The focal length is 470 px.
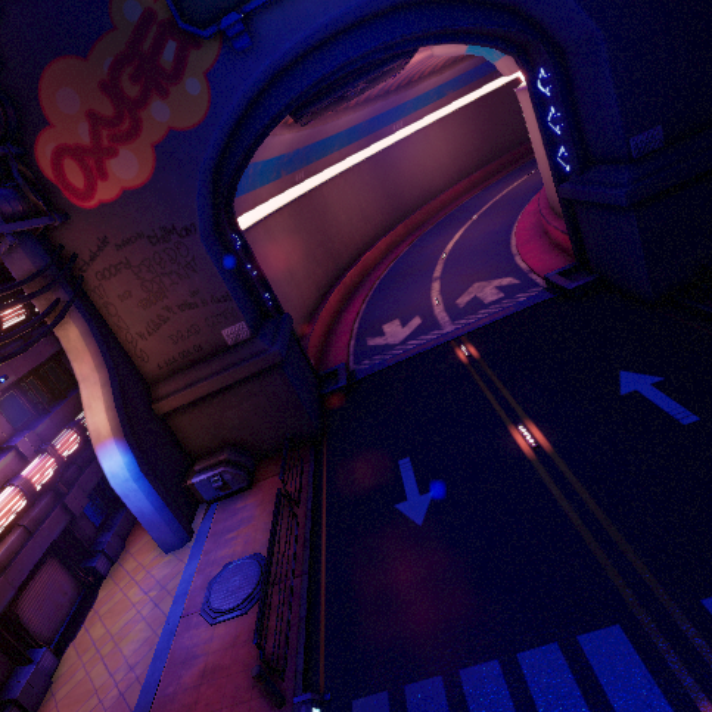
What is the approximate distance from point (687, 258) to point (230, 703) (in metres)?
18.1

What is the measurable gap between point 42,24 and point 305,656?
1802 centimetres

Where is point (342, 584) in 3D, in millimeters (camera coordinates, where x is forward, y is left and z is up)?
(11487, 367, -5586)

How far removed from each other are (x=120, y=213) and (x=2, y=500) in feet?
30.7

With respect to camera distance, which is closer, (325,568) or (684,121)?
(325,568)

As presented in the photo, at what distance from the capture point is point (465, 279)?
2715 centimetres

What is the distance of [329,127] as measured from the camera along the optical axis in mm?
32487

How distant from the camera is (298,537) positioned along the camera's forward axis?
13.3m

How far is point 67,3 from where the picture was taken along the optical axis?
12.7 meters

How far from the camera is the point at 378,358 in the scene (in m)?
22.5

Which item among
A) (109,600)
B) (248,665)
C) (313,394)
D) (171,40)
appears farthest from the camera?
(313,394)

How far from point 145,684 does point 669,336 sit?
56.2 feet

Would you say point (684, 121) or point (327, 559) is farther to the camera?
point (684, 121)

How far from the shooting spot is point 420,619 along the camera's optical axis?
9872mm

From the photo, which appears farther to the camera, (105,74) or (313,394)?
(313,394)

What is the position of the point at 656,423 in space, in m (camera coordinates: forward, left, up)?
(12.06, -7.22, -1.65)

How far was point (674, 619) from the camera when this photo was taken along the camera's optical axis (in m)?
8.16

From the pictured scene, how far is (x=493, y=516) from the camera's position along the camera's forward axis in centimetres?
1152

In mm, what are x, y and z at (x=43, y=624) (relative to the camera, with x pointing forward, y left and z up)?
(13272, 9342, -8005)

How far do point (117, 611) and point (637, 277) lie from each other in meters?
20.0

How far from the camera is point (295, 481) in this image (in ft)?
50.0

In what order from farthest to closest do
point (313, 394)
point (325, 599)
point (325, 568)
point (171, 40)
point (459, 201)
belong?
point (459, 201) > point (313, 394) > point (171, 40) > point (325, 568) > point (325, 599)

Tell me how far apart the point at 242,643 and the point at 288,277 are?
65.0 ft
